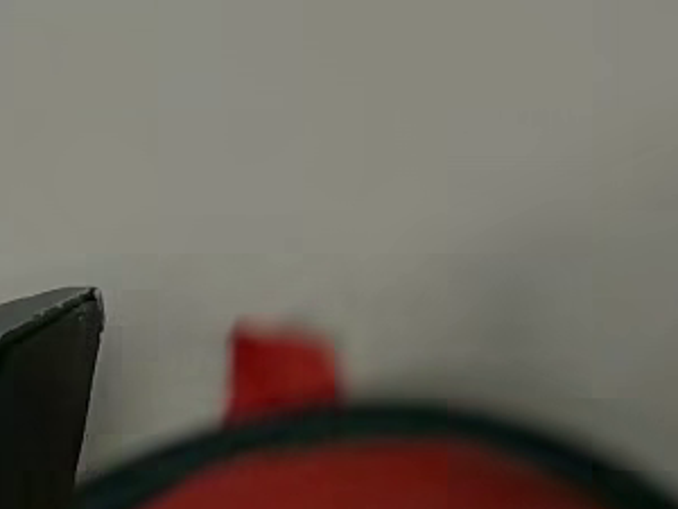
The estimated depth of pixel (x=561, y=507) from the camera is 142 mm.
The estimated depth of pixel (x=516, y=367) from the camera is 166 mm.
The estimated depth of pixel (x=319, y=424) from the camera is 170 mm.
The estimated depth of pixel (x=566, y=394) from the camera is 158 mm.
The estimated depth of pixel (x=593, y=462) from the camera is 145 mm.
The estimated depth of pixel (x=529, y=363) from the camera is 165 mm.
